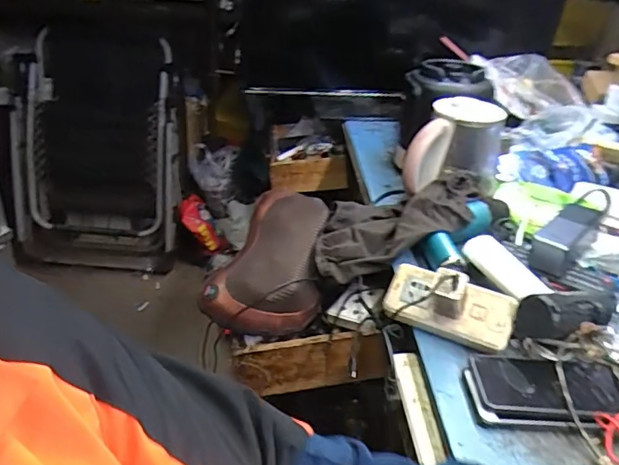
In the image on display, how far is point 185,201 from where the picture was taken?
2207 mm

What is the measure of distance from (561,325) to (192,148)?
1946 millimetres

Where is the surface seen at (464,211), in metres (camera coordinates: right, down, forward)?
(0.255, -0.035, 0.830)

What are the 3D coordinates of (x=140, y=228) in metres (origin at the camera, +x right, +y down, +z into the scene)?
(-0.787, -0.020, 2.349)

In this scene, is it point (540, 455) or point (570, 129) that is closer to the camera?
point (540, 455)

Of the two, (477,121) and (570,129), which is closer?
(477,121)

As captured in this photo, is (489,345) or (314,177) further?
(314,177)

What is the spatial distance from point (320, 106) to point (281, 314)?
42.40 inches

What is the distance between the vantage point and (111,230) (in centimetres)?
225.9

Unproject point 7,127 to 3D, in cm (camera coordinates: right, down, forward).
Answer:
(-118.0, -41.0, 196.8)

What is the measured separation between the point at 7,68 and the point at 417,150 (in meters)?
1.725

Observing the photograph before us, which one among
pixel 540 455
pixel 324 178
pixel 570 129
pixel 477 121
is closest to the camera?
pixel 540 455

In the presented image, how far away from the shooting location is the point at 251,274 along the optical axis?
0.811 metres

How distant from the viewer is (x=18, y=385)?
0.178 m

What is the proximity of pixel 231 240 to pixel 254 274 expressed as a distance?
1.488m

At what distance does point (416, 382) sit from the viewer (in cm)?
60.5

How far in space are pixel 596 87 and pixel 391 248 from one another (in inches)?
38.28

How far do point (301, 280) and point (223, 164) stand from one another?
1608 mm

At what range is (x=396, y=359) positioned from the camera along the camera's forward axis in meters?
0.645

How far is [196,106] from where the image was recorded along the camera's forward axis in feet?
7.341

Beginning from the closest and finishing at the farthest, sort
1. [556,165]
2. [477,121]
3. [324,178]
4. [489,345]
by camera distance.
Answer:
[489,345] → [477,121] → [556,165] → [324,178]

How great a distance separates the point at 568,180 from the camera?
41.50 inches

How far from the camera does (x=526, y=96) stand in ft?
4.883
